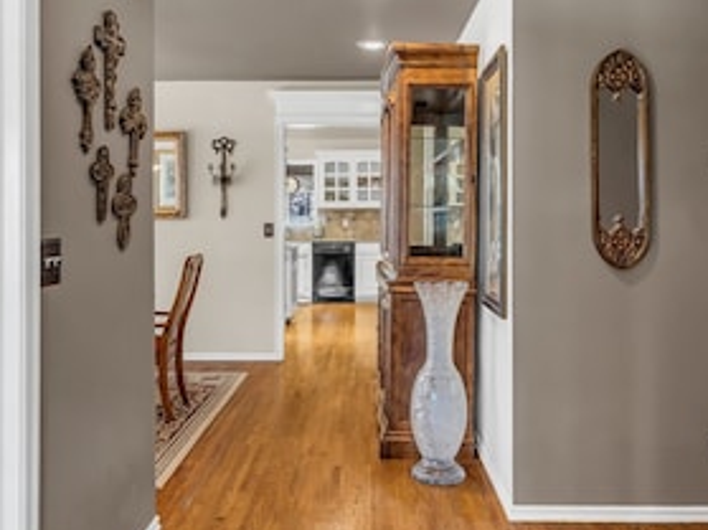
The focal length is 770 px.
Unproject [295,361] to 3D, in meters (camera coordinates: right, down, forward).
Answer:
(-0.51, 0.84, 6.76)

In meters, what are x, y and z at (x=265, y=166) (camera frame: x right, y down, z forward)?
(-0.76, -0.85, 6.60)

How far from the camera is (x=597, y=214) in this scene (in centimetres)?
314

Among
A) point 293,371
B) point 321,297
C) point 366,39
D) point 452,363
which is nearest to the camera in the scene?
point 452,363

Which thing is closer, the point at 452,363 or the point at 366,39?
the point at 452,363

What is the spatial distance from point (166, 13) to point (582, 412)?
3000mm

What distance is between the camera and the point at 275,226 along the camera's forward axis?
6626mm

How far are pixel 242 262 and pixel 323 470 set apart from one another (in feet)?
10.2

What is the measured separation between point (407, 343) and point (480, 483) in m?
0.81

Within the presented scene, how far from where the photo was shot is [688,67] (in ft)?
10.2

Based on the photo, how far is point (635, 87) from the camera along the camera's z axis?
310cm

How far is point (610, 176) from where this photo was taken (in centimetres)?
313

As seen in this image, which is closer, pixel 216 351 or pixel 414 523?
pixel 414 523

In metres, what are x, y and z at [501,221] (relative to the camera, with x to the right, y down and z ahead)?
(0.66, -0.20, 3.47)

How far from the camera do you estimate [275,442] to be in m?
4.32

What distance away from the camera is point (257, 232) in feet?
21.8

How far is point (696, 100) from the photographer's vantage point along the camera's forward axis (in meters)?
3.11

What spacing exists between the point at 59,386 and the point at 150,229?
0.98 meters

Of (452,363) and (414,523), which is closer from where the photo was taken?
(414,523)

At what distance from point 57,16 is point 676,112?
7.74 ft

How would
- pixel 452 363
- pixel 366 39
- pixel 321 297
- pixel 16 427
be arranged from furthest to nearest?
1. pixel 321 297
2. pixel 366 39
3. pixel 452 363
4. pixel 16 427

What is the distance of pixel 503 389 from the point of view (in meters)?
3.41

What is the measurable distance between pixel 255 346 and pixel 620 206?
13.6 feet
